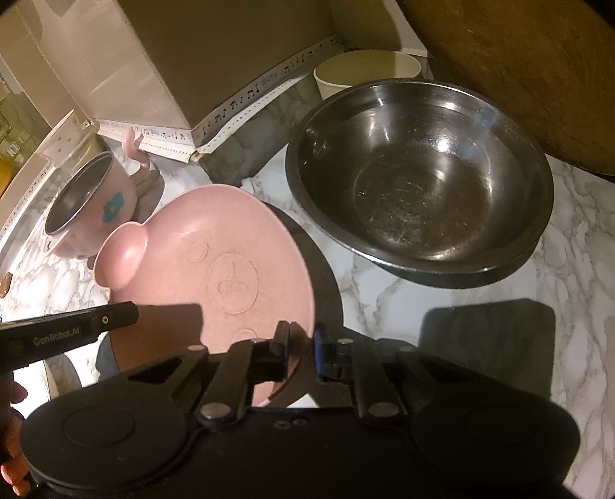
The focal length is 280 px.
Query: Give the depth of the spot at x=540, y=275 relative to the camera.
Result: 6.0 inches
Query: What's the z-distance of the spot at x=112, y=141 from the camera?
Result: 14.7 inches
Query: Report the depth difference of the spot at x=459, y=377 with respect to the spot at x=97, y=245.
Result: -7.2 inches
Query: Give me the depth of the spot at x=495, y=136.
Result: 6.6 inches
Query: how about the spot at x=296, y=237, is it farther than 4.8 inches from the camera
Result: yes
